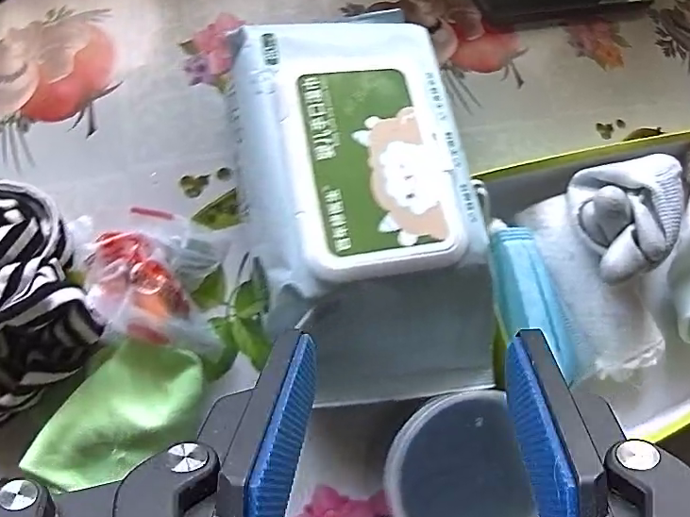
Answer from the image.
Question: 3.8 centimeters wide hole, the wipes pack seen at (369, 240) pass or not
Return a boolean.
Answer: false

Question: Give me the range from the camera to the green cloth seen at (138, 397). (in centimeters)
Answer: 21.3 centimeters

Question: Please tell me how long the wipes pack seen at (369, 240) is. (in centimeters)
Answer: 16.9 centimeters

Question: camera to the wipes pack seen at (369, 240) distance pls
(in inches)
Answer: 8.4 inches

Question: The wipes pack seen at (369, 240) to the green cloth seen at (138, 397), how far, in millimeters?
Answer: 119 millimeters

